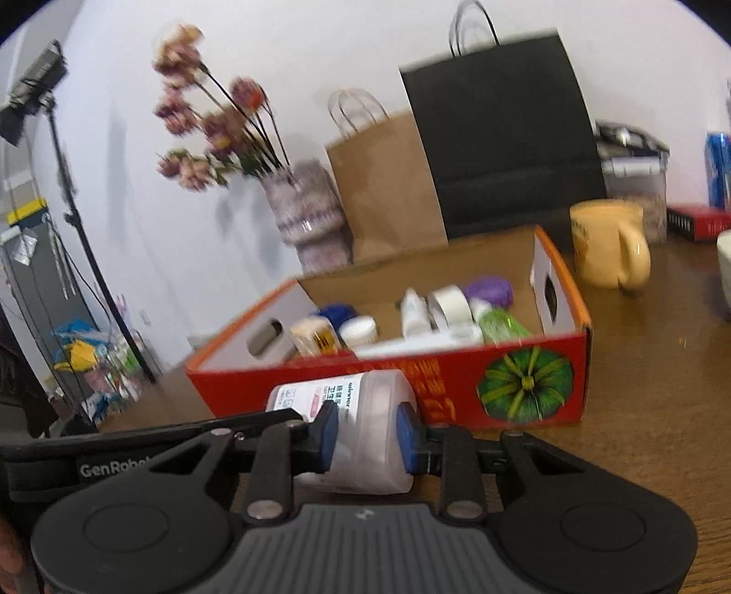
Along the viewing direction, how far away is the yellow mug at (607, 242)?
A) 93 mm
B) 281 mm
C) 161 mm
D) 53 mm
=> B)
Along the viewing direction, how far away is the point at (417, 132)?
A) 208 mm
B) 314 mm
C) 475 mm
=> C)
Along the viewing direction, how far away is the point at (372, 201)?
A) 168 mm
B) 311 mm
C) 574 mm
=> C)
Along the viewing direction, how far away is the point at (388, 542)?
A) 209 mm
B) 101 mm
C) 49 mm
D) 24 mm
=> C)
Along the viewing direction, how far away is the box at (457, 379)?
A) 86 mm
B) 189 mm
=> B)
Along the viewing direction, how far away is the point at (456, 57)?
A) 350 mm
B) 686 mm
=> A)
